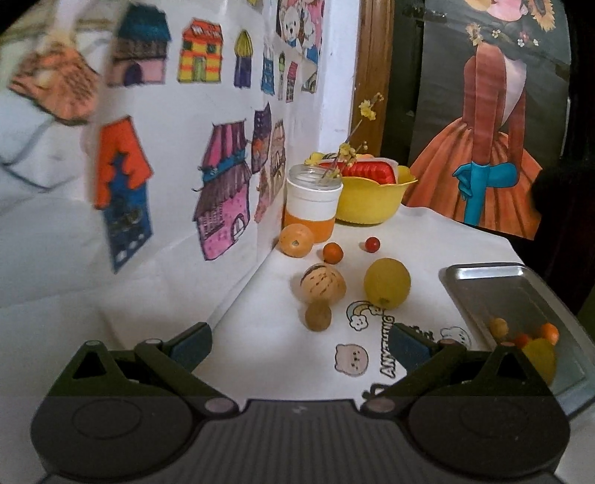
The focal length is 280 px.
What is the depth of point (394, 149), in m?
0.77
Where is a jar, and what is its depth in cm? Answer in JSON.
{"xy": [314, 200], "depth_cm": 38.0}
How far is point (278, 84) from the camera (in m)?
0.27
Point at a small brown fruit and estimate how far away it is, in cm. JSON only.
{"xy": [319, 315], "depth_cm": 26.3}
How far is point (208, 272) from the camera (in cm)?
21.7
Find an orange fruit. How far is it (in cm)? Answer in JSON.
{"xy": [296, 241], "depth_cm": 37.4}
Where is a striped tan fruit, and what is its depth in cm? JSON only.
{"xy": [322, 282], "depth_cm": 27.8}
